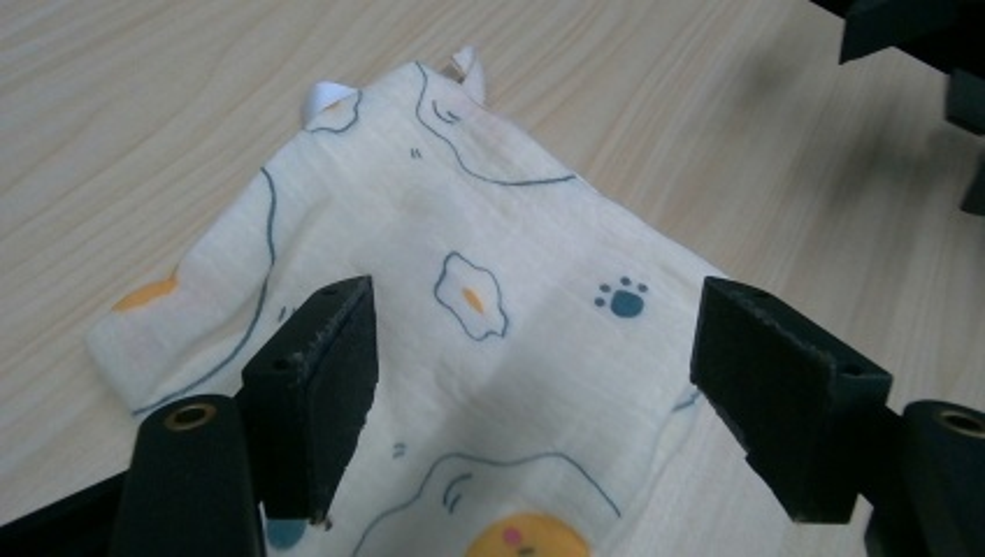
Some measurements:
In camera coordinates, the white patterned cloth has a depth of 15.7 cm.
